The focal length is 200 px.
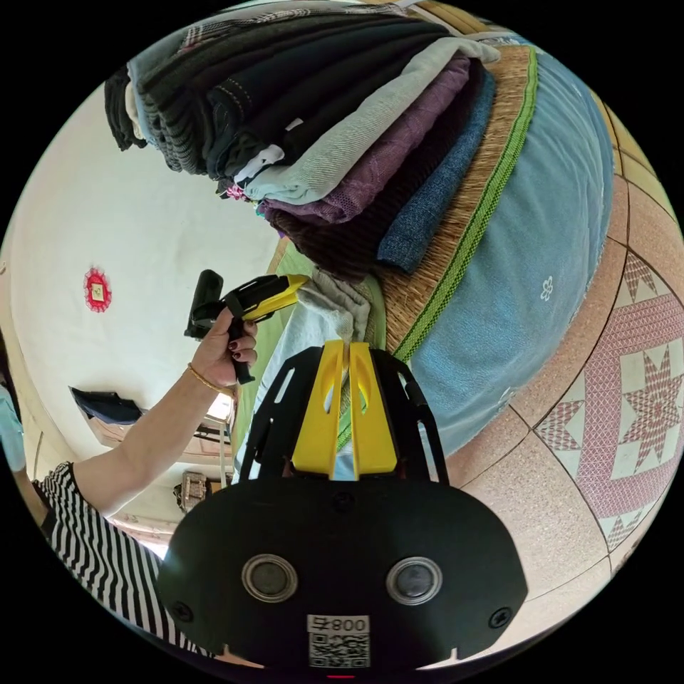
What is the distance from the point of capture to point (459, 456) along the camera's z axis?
49.6 cm

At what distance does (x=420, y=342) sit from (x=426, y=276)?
0.158 feet

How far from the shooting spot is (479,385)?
14.7 cm

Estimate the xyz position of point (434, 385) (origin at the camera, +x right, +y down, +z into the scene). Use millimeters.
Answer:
(71, 29, 142)

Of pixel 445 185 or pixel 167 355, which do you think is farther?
pixel 167 355

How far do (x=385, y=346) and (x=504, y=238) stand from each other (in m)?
0.119

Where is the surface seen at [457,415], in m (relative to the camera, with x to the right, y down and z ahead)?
(0.109, 0.064, 0.165)

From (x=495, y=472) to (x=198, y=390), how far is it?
0.697m

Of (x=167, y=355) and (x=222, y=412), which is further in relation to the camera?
(x=222, y=412)

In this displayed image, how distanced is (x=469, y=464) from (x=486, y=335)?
55.6 centimetres

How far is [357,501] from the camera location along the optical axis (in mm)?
45

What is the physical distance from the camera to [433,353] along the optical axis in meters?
0.134

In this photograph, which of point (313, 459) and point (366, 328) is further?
point (366, 328)

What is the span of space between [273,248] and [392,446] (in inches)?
38.24

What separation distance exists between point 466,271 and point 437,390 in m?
0.089

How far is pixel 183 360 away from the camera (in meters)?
0.974

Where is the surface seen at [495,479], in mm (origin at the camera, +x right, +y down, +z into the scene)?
(424, 361, 381)

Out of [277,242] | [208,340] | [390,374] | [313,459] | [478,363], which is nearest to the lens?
[313,459]

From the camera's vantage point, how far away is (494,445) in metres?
0.418

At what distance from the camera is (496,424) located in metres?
0.429

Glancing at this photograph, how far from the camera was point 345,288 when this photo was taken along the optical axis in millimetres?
189

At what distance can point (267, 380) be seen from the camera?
39.1 centimetres

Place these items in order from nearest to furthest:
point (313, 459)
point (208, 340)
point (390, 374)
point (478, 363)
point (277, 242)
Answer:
point (313, 459) < point (390, 374) < point (478, 363) < point (208, 340) < point (277, 242)
